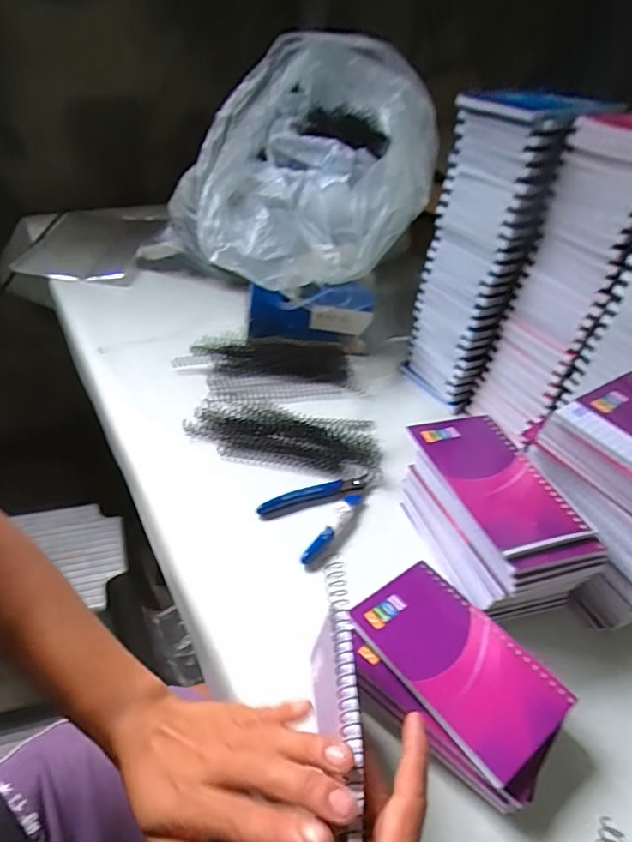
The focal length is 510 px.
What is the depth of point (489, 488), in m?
0.381
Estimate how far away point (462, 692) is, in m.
0.332
